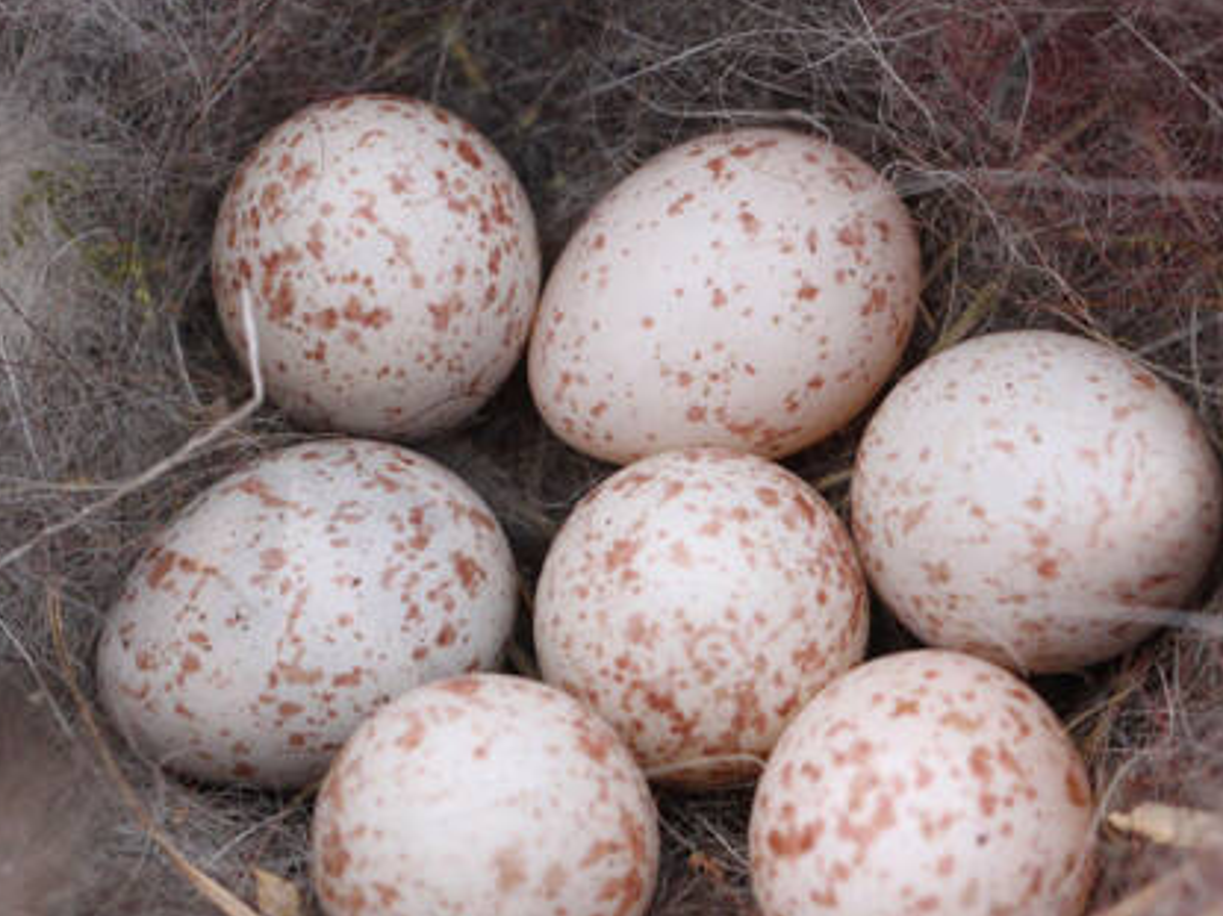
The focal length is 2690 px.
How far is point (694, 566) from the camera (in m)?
0.097
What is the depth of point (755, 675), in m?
0.097
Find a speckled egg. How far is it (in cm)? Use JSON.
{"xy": [302, 611], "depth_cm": 9.9}
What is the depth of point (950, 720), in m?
0.091
